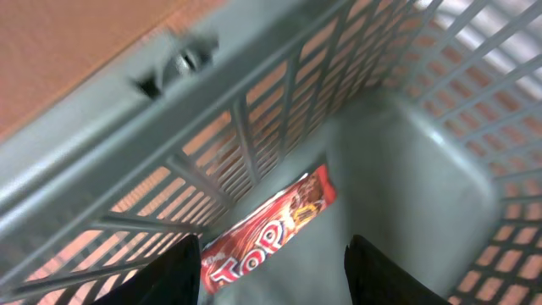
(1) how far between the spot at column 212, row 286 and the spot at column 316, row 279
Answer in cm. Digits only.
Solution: 11.1
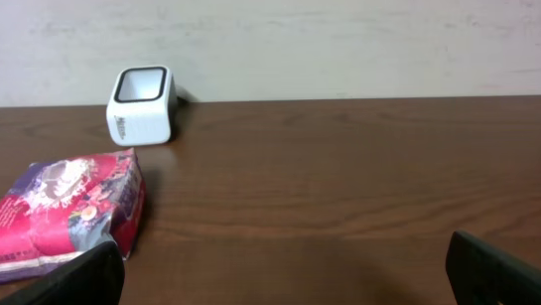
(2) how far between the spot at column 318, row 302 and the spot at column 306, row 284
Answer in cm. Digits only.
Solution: 1.9
